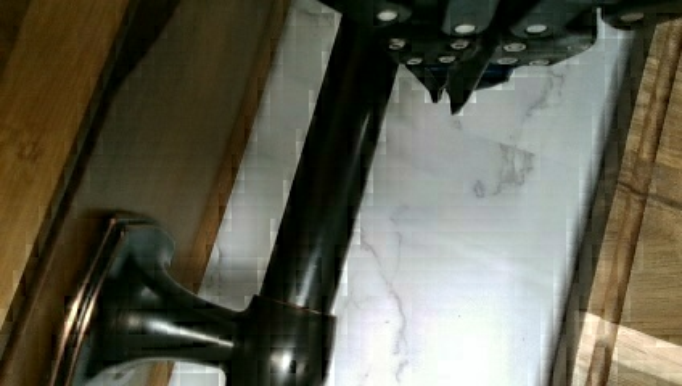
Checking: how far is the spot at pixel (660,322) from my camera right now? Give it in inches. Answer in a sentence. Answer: The estimated depth of the spot at pixel (660,322) from the camera is 7.9 in.
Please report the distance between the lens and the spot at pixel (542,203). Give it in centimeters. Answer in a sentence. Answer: The spot at pixel (542,203) has a depth from the camera of 22.5 cm.
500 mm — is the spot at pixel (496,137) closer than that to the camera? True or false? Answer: True.
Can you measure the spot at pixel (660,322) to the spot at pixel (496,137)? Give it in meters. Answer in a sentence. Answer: As the crow flies, the spot at pixel (660,322) to the spot at pixel (496,137) is 0.102 m.
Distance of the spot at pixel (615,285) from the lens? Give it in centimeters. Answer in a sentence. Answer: In this image, the depth of the spot at pixel (615,285) is roughly 20.4 cm.
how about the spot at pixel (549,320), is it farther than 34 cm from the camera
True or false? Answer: False.
